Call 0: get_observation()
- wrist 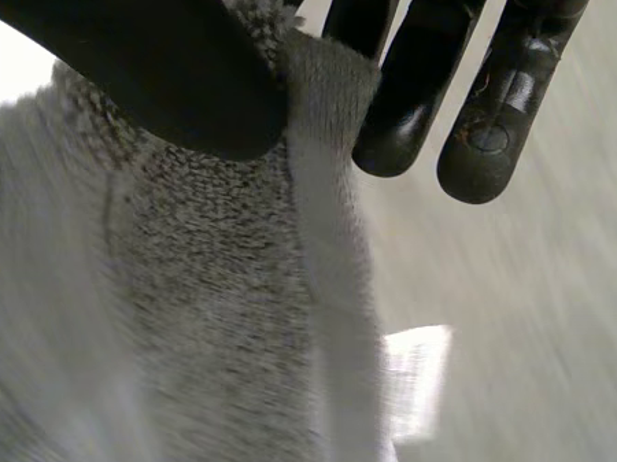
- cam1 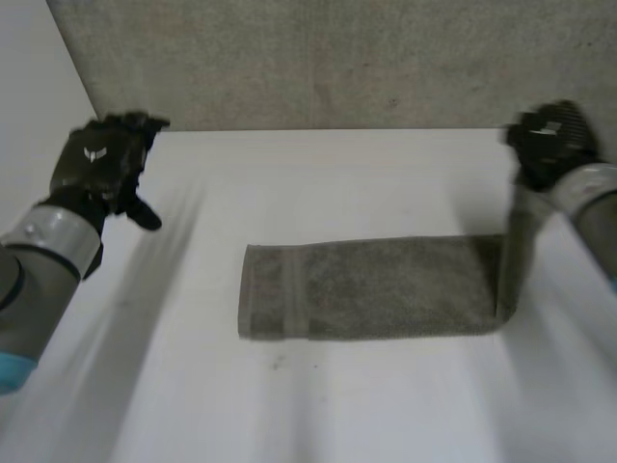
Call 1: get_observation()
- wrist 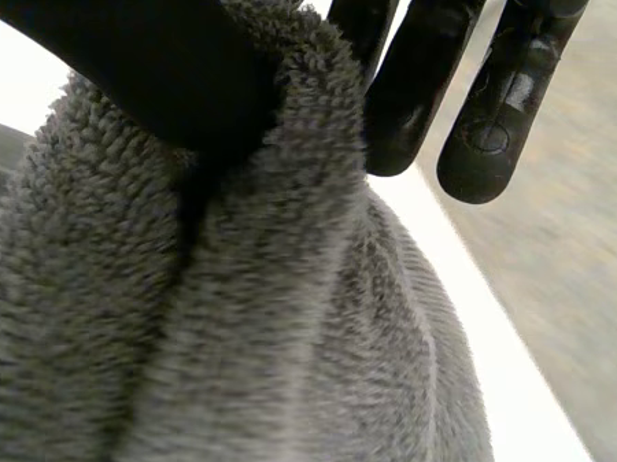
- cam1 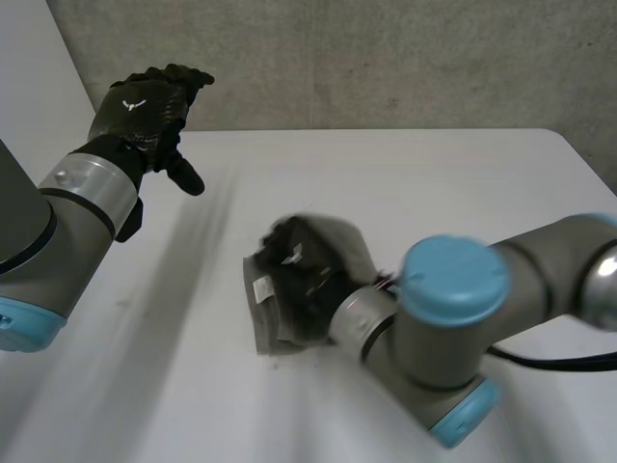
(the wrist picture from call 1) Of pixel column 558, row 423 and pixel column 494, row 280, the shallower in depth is pixel column 558, row 423.
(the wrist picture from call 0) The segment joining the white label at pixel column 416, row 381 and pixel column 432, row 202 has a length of 20.7cm.
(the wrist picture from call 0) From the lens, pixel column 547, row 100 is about 53.2cm away.
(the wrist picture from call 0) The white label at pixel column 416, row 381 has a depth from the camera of 62.9cm.
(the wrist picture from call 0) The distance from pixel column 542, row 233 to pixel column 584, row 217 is 4.4cm.
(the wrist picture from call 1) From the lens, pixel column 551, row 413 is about 57.1cm away.
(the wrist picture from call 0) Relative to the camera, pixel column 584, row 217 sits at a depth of 55.0cm.
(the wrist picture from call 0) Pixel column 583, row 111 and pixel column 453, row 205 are 15.7cm apart.
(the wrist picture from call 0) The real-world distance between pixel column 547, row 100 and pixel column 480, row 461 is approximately 40.0cm.
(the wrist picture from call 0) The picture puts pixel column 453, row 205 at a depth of 58.0cm.
